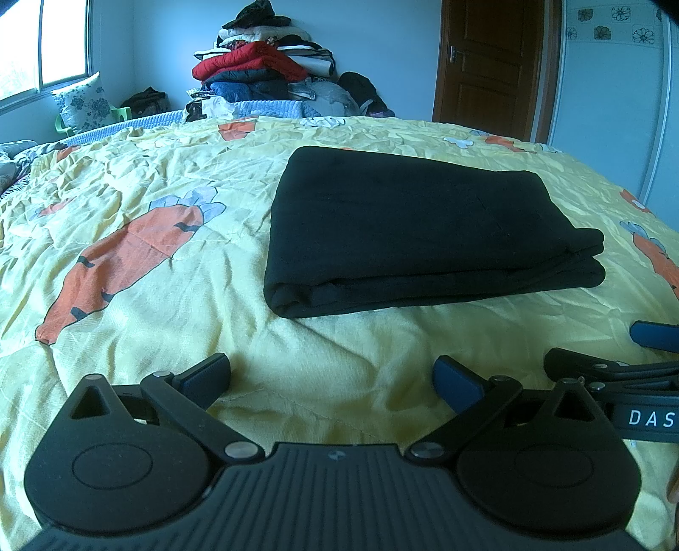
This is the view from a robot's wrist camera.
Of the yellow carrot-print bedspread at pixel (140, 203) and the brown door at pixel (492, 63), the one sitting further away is the brown door.
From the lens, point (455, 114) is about 211.8 centimetres away.
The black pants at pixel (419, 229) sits 21.1 centimetres from the camera.
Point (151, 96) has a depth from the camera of 207.6 centimetres.
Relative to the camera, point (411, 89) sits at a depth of 210.3 centimetres.
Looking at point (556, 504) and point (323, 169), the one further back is point (323, 169).
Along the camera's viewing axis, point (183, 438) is 5.9 centimetres out.
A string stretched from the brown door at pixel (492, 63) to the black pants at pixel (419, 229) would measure 257.2 centimetres.
